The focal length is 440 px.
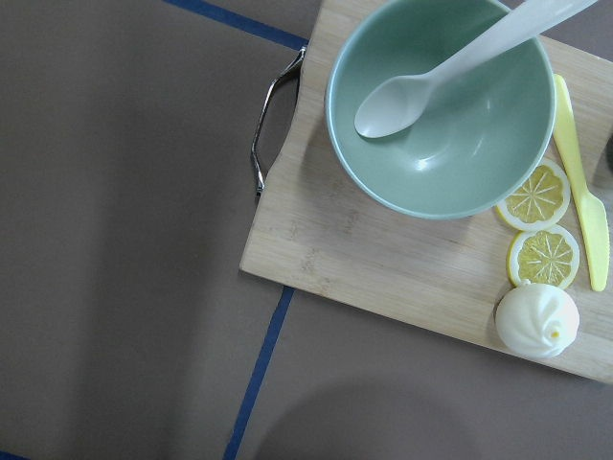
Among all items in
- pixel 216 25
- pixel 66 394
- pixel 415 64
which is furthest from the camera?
pixel 66 394

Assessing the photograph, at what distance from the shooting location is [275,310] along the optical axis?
353 mm

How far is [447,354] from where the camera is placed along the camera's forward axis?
1.187 ft

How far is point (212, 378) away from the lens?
0.356 m

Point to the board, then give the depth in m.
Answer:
[383,249], 0.342 m

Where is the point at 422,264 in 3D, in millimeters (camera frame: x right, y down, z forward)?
(90, 28, 345)

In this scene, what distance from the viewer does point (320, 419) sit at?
0.364 m

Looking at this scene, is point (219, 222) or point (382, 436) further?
point (382, 436)

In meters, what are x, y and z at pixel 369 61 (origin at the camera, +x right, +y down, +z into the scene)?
(0.040, -0.108, 0.286)

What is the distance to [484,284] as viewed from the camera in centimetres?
34.8

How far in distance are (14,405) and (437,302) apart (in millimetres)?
347

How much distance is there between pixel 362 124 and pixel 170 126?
145mm

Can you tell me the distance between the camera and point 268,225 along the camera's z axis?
1.103ft

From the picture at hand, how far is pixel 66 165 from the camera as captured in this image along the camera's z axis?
1.100ft

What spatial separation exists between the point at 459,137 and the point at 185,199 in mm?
207

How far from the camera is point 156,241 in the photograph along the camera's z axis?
0.344 metres

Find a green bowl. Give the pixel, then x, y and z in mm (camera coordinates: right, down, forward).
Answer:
(441, 105), at (93, -85, 307)

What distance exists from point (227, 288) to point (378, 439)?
0.177 m

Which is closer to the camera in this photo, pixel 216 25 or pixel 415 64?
pixel 415 64
